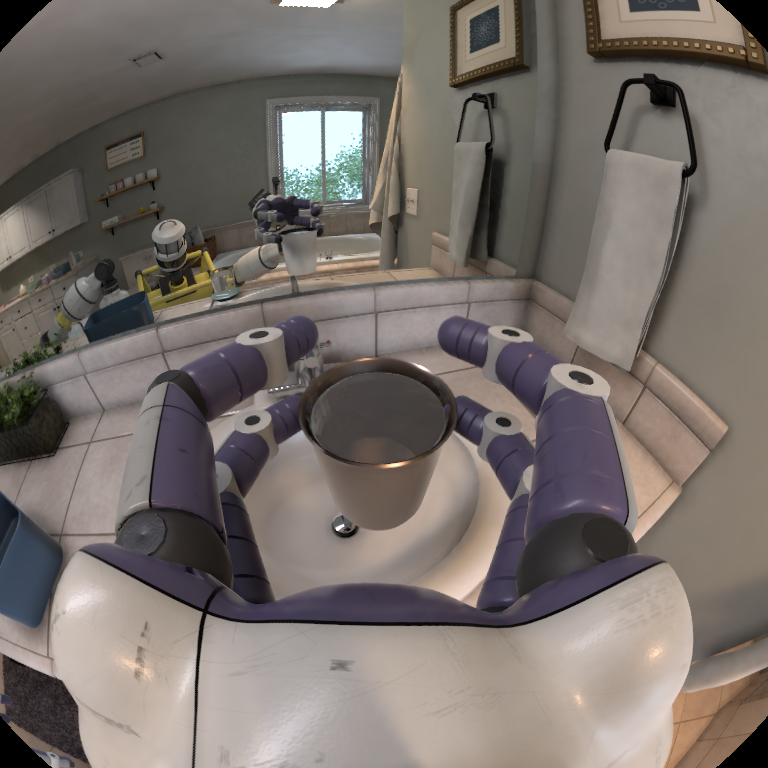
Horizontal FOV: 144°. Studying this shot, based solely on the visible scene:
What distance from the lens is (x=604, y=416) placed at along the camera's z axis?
8.4 centimetres

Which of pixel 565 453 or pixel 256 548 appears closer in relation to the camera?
pixel 565 453

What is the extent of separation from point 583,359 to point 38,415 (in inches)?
44.10

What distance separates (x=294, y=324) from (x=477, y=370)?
0.479 meters

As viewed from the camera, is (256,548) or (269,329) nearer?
(256,548)

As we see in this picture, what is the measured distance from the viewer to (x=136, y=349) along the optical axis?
42.3cm

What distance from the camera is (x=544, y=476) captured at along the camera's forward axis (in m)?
0.073

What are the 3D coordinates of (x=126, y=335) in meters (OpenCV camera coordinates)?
(-0.469, -0.088, 0.414)

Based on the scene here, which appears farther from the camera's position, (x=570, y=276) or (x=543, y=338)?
(x=543, y=338)

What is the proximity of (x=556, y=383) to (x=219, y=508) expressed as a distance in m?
0.123

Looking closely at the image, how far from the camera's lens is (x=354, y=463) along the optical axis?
16.5 cm

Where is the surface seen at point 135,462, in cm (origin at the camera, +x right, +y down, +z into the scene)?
(-6.7, 2.1, 6.1)

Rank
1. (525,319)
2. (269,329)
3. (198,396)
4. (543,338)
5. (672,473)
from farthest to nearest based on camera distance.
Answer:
(525,319) > (543,338) > (672,473) > (269,329) > (198,396)

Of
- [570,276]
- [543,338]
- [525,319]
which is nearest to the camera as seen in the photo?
[570,276]

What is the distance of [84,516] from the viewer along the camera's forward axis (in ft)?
0.907

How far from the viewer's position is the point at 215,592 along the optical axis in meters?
0.041

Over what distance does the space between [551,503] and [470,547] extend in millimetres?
289

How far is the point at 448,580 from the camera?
269 mm

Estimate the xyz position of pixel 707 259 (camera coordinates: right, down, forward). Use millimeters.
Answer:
(480, -185, 241)

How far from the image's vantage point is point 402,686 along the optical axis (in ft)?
0.071

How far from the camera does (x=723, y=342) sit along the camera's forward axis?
0.809 ft

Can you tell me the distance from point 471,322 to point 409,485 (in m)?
0.111

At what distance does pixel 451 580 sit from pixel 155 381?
31.2 centimetres
